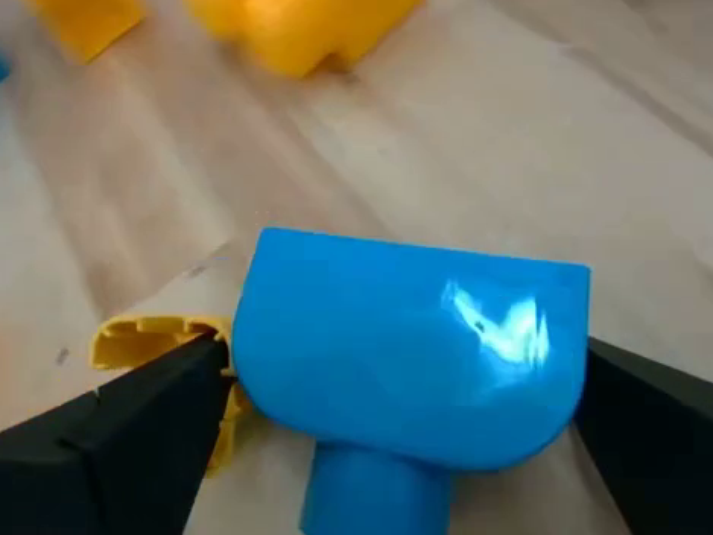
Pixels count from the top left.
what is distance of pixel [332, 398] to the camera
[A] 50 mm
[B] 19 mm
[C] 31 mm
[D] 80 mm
[D] 80 mm
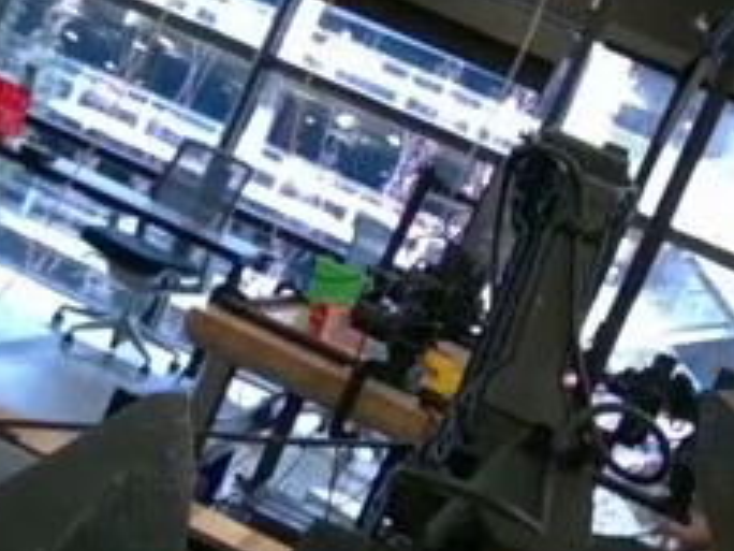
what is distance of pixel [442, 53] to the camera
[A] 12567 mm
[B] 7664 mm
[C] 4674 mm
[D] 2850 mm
[C] 4674 mm
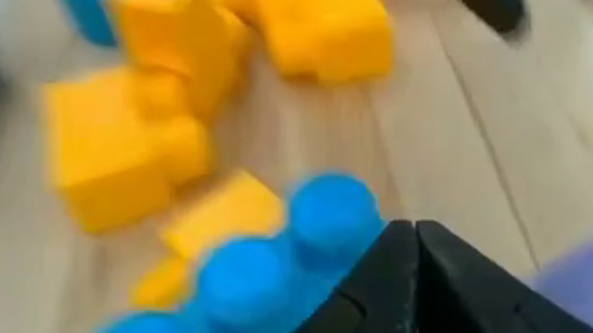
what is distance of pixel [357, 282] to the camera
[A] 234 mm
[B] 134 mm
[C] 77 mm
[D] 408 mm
[C] 77 mm
